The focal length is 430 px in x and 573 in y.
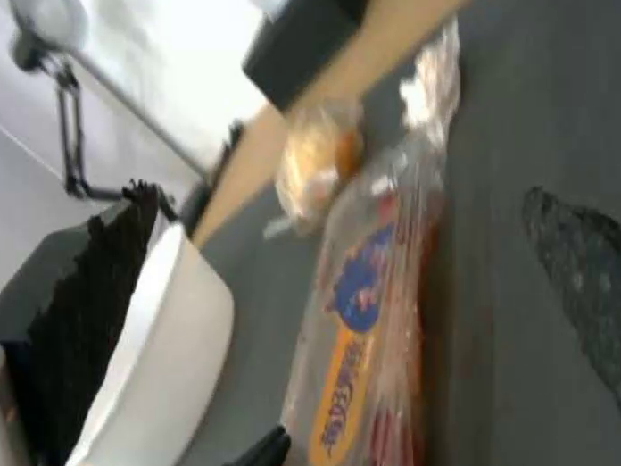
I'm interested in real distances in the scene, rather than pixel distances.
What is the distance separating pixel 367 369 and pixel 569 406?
9.7 cm

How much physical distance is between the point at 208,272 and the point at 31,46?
55.8 cm

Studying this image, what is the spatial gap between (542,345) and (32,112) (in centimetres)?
126.3

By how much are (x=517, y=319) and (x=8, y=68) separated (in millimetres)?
1217

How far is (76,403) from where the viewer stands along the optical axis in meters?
0.086

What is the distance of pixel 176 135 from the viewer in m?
1.095

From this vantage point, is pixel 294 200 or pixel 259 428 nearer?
pixel 259 428

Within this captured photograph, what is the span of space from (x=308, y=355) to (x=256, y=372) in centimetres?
13.1

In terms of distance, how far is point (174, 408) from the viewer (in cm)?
44.1

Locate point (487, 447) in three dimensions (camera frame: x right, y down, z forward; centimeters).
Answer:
(8.1, 7.4, 20.5)

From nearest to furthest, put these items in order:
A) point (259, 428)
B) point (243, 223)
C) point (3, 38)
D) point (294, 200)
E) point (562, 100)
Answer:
point (562, 100) < point (259, 428) < point (294, 200) < point (243, 223) < point (3, 38)

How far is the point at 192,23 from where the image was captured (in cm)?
86.7

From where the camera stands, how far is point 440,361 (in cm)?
24.6

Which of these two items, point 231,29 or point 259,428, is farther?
point 231,29

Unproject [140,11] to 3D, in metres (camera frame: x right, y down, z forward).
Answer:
(-0.356, -0.348, 0.881)

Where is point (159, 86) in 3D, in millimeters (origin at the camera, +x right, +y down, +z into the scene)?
(-358, -261, 1006)

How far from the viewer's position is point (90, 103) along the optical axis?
1.032 metres

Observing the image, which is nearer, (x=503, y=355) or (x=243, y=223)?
(x=503, y=355)

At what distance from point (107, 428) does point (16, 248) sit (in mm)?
886

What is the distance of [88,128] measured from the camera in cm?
106.0

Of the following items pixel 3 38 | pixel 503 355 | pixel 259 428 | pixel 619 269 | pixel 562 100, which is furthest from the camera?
pixel 3 38

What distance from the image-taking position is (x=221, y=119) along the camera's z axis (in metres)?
1.019

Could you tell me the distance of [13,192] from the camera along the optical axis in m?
1.114
